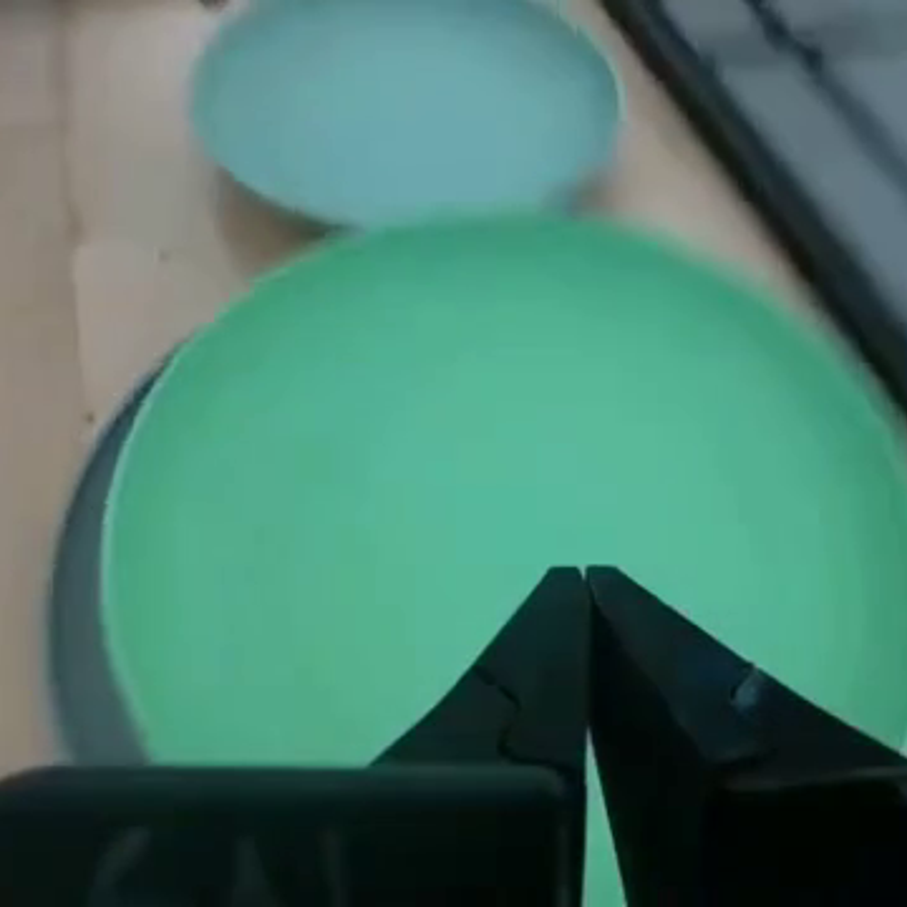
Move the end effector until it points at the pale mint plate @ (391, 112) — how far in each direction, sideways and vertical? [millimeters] 62 to the left, then 74 up
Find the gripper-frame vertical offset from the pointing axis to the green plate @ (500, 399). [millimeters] 28 down
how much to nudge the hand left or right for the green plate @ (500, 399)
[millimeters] 10 to the left
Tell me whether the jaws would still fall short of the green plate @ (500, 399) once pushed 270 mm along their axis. no
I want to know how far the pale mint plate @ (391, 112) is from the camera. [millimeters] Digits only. 391
